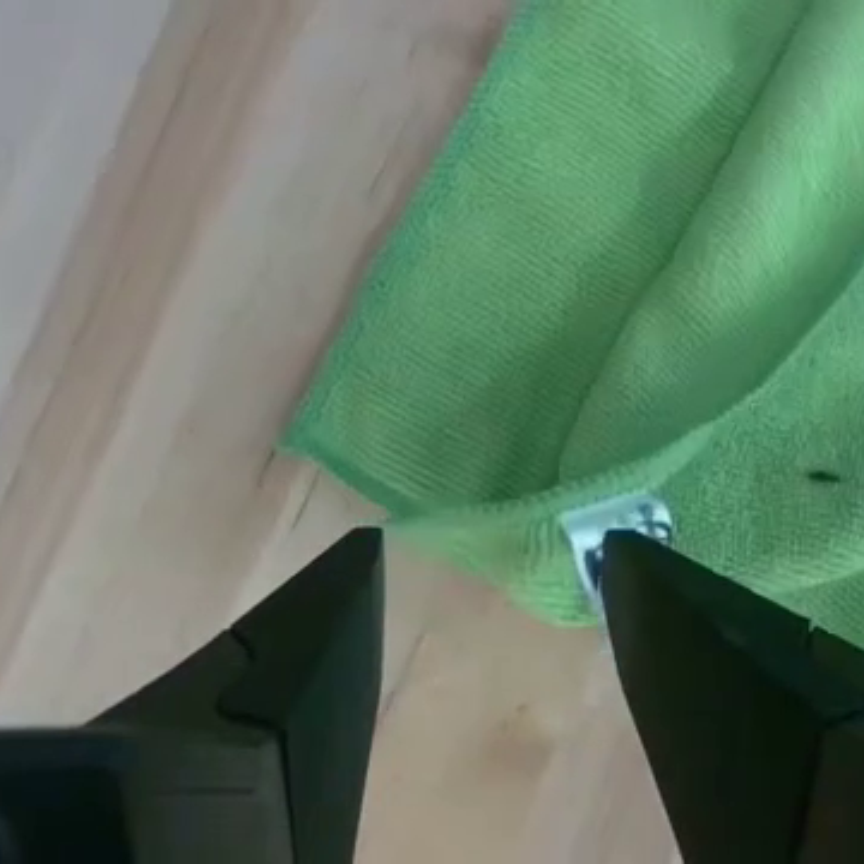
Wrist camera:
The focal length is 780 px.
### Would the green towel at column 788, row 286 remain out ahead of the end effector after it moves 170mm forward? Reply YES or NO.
NO

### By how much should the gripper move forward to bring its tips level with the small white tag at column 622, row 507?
7.3cm

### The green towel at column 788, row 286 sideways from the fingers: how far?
right by 8.0cm

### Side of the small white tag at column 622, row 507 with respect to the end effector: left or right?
right

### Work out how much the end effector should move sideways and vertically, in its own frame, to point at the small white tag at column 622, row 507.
right by 3.3cm, down by 2.7cm

